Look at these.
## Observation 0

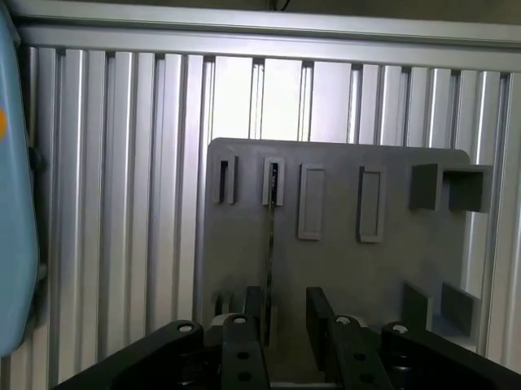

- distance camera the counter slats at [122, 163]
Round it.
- 0.26 meters
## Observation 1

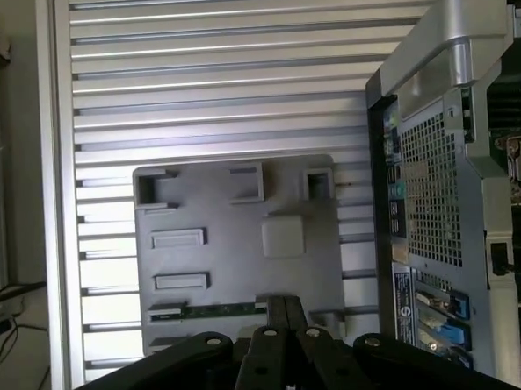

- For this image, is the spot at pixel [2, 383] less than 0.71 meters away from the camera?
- no
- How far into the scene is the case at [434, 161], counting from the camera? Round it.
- 0.27 meters
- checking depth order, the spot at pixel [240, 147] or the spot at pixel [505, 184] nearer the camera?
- the spot at pixel [505, 184]
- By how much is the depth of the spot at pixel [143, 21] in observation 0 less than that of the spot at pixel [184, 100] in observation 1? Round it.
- 0.13 meters
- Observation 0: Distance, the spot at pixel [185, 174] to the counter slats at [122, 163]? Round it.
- 0.05 meters
